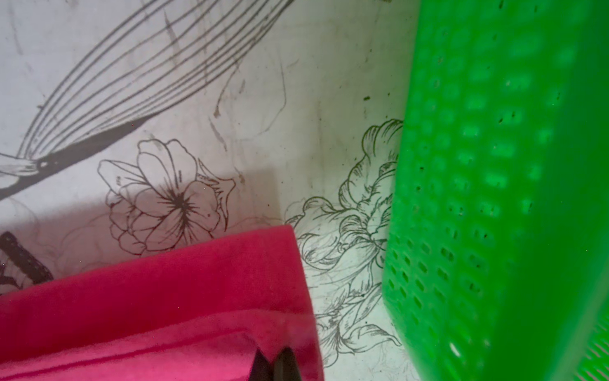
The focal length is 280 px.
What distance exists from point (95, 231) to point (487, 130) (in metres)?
0.15

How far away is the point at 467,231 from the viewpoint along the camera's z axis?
8.7 cm

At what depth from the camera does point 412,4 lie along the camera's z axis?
135 mm

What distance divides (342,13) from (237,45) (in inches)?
1.85

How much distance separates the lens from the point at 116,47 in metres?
0.10

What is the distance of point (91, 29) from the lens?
9.8 cm

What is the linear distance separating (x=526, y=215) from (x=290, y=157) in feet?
0.29

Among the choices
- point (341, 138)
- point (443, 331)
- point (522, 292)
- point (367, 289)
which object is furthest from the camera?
point (367, 289)

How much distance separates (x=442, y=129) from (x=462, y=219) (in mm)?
30

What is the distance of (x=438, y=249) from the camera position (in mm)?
101

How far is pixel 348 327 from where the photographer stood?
0.16m

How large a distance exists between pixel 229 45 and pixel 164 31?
2.5cm

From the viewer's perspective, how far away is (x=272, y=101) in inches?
4.89

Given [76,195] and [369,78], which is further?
[369,78]

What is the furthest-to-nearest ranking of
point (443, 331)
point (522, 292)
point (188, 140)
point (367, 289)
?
point (367, 289) > point (188, 140) > point (443, 331) > point (522, 292)

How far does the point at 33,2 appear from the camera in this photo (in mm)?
92

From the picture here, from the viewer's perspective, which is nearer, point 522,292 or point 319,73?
point 522,292

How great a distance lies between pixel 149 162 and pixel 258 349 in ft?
0.27

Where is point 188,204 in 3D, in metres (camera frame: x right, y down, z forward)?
(-0.053, 0.006, 0.122)

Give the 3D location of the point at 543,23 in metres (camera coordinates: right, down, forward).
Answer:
(0.051, -0.033, 0.068)

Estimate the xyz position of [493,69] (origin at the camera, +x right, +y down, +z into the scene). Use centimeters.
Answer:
(4.9, -2.9, 8.1)

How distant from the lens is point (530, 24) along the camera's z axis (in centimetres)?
7.1

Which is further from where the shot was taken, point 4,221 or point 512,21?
point 4,221
